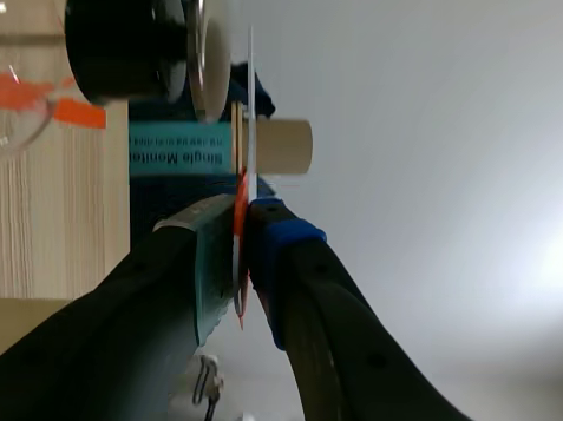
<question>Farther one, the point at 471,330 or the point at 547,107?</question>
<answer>the point at 471,330</answer>
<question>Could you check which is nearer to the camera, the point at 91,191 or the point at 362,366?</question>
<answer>the point at 362,366</answer>
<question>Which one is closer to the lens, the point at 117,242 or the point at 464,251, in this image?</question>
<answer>the point at 117,242</answer>
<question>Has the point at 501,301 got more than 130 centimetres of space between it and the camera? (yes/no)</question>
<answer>yes</answer>
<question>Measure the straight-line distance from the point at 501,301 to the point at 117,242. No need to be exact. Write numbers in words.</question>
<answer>one hundred sixty-five centimetres</answer>
